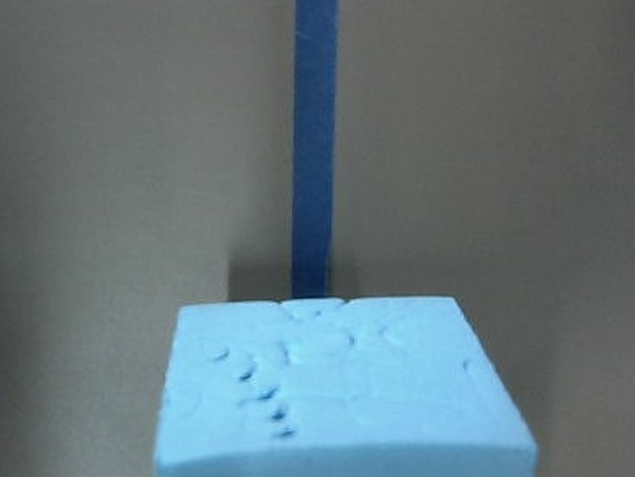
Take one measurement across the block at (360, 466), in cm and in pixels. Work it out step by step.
True span ≈ 6.0 cm
Opposite edges: (155, 466), (532, 466)
Span in the image = 532 - 155 = 377 px
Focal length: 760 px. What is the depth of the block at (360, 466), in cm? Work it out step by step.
Distance = focal length · true span / span in the image = 760 · 6.0 / 377 = 12.1 cm
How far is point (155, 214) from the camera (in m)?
0.180
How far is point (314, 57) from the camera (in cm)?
17.3
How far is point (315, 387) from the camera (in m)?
0.138
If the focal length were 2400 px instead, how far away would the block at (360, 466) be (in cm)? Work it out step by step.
Distance = focal length · true span / span in the image = 2400 · 6.0 / 377 = 38.2 cm
